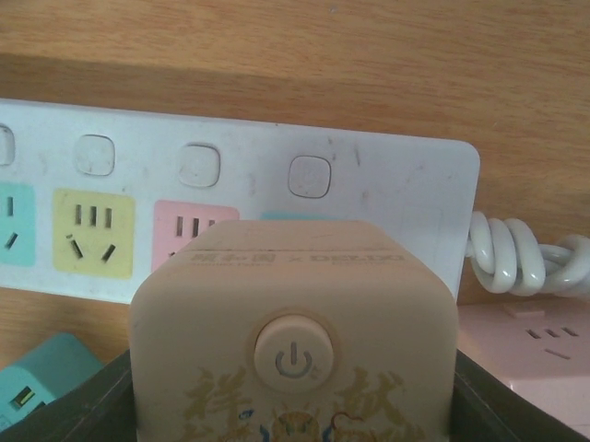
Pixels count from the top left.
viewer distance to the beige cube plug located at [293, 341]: 2.2 in
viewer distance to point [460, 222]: 5.2 in
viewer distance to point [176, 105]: 6.4 in
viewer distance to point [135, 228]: 5.6 in
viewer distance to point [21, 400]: 6.2 in
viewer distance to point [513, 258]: 5.2 in
